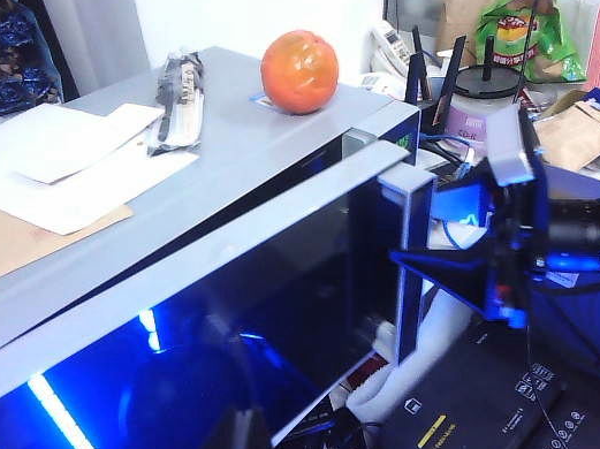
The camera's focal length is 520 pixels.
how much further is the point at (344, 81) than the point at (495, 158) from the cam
78.7cm
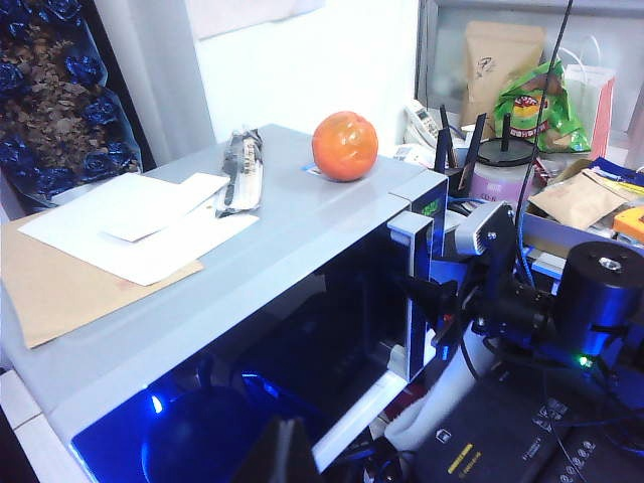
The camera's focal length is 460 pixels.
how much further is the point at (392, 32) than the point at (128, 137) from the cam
30.2cm
